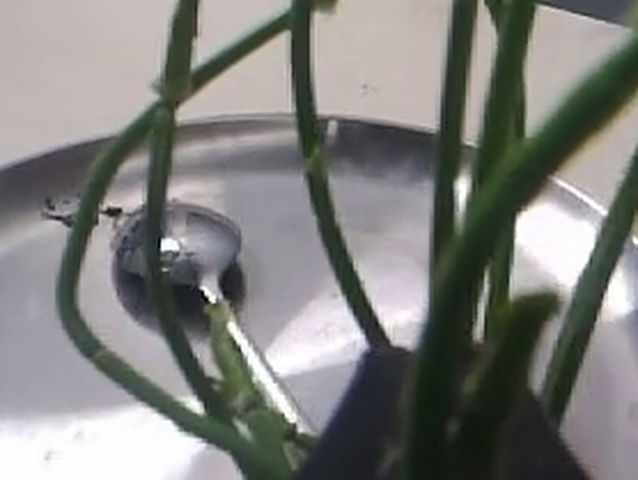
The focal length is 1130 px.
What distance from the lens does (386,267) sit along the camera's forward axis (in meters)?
0.36

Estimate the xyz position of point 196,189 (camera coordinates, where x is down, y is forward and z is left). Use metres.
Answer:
(-0.018, 0.396, 0.042)

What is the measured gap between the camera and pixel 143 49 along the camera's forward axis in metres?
0.51

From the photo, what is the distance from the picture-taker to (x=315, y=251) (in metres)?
0.37

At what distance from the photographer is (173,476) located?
296mm

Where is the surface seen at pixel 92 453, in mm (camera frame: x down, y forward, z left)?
(54, 304, 57)

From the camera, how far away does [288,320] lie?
1.118ft

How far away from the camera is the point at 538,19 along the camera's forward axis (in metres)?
0.52

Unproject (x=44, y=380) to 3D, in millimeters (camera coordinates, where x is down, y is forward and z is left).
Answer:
(38, 328, 74)

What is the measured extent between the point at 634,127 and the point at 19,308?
0.23 meters

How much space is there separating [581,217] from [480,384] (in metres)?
0.27

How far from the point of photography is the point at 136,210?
1.255ft

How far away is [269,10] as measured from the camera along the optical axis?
54.1 cm

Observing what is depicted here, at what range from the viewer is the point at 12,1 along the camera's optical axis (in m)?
0.56
